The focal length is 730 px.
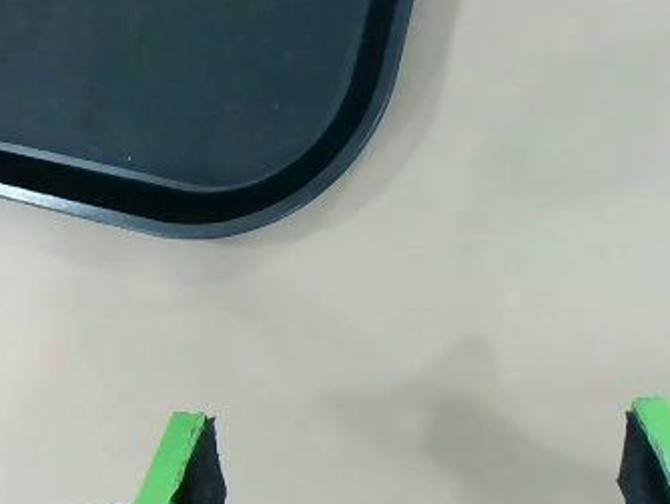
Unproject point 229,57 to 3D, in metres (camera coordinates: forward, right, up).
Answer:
(0.215, -0.033, 0.059)

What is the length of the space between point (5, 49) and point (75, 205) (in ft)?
0.222

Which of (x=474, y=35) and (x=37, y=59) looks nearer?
(x=474, y=35)

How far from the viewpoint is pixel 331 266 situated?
21.1 centimetres

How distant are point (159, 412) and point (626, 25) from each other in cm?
18.6

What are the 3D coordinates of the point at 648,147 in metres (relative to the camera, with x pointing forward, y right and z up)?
(0.197, 0.091, 0.030)

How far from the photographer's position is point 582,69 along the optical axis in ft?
0.658

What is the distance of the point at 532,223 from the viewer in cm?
20.2

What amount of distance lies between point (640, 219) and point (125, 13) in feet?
0.567

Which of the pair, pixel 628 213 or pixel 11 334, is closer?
pixel 628 213

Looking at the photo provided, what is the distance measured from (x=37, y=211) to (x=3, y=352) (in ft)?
0.160

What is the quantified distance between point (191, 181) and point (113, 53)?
0.051m

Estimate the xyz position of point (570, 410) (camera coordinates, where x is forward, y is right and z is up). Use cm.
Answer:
(20.0, 6.8, -4.7)

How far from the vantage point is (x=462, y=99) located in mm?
206

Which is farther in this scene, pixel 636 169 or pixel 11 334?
pixel 11 334

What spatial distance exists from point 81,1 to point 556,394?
196 millimetres

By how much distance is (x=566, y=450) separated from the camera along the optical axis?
20.0cm

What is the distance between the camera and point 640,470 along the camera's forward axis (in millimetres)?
117

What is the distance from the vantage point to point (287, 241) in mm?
213

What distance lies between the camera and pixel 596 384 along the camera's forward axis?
19.9 cm

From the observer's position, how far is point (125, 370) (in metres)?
0.220
